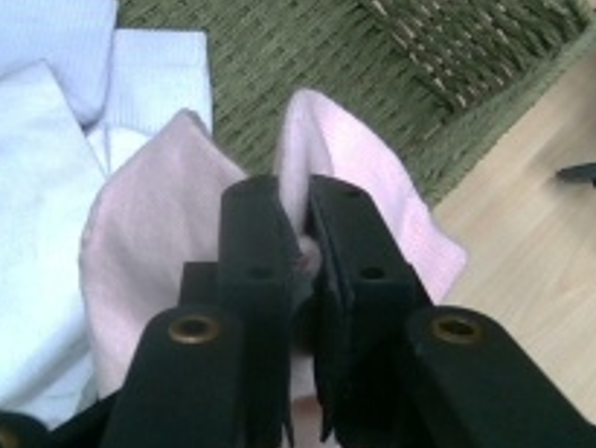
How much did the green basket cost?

I can't tell the basket's price from the photo.

Please tell me the depth of the white socks located at (7, 190) as seen from the camera. (in inches) A rough figure will do.

10

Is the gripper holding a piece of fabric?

Yes, a piece of fabric is pinched between the gripper's jaws.

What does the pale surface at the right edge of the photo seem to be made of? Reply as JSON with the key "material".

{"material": "wood"}

